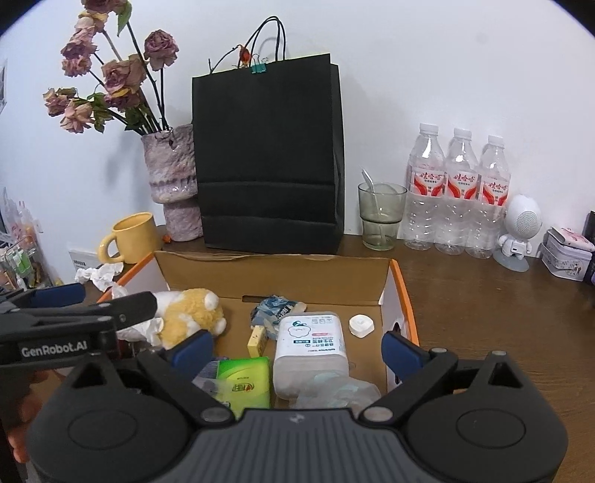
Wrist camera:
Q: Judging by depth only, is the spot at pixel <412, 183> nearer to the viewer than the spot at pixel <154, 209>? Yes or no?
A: Yes.
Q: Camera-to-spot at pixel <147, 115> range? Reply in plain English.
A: I'd say 40.8 cm.
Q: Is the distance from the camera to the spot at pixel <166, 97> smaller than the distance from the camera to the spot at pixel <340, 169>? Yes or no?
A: No.
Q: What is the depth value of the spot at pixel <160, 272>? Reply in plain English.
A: Around 38.0 cm.
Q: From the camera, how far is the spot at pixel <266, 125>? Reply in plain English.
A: It's about 39.3 cm away.
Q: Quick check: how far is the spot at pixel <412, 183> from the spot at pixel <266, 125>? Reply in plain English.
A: Best guess: 26.1 cm.
